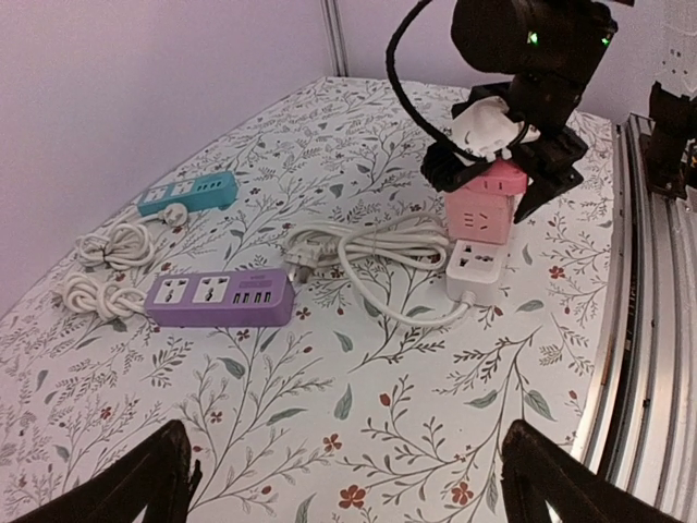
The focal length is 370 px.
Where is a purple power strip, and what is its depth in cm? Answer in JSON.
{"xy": [243, 299], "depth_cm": 33.9}
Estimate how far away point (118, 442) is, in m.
0.27
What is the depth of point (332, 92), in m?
0.80
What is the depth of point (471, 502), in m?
0.21
